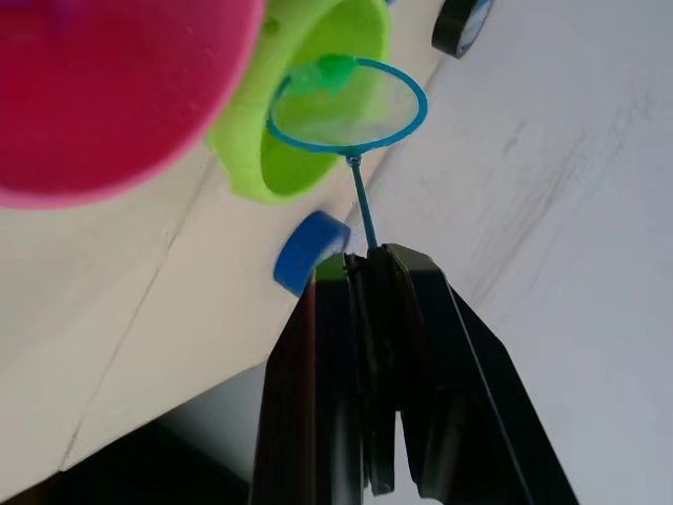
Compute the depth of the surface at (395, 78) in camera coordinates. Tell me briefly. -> The surface at (395, 78) appears at a camera distance of 0.200 m.
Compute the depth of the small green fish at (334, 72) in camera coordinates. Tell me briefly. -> The small green fish at (334, 72) appears at a camera distance of 0.201 m.
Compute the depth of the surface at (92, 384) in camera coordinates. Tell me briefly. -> The surface at (92, 384) appears at a camera distance of 0.326 m.
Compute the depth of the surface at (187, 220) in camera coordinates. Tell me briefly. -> The surface at (187, 220) appears at a camera distance of 0.302 m.
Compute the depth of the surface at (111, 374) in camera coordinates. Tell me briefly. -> The surface at (111, 374) appears at a camera distance of 0.341 m.
